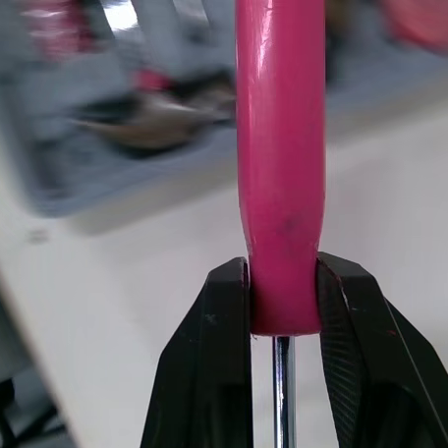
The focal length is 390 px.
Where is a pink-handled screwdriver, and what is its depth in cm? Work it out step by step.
Position in the image: (281, 148)
Endpoints: (246, 235), (319, 235)
Apparent size = 319 - 246 = 73 px
True size ≈ 1.7 cm
Distance from the camera = focal length * true size / apparent size = 390 * 1.7 / 73 = 9.1 cm
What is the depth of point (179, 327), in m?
0.07
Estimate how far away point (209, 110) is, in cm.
17.1
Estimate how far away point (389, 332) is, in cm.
6.5
